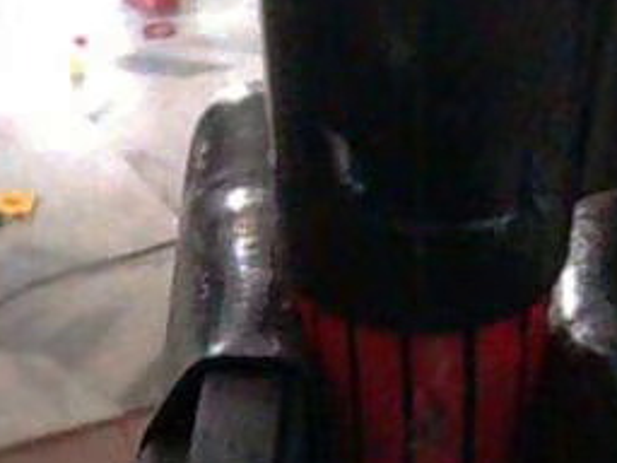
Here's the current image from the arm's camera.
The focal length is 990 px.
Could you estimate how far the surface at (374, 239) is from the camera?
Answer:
6.7 cm
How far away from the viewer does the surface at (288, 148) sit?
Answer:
6.9 cm
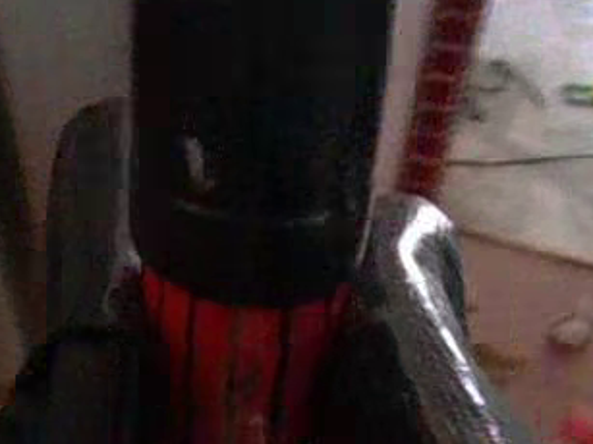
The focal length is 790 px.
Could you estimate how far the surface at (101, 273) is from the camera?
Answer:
7.5 cm
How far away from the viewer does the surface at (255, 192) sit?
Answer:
6.3 cm
